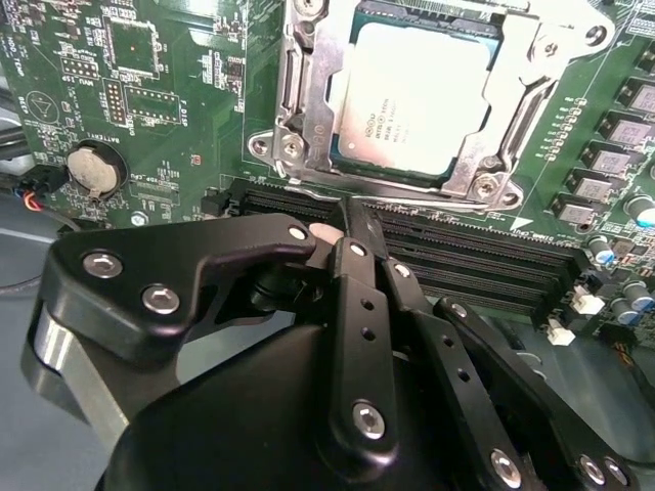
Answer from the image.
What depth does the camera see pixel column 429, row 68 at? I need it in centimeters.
I'd estimate 12.0 cm.
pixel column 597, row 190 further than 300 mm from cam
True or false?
False.
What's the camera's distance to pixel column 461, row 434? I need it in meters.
It's 0.070 m away.
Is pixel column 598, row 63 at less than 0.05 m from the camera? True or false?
False.
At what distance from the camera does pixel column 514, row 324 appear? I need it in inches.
Its depth is about 7.5 in.
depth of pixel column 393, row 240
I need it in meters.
The camera is 0.168 m from pixel column 393, row 240.
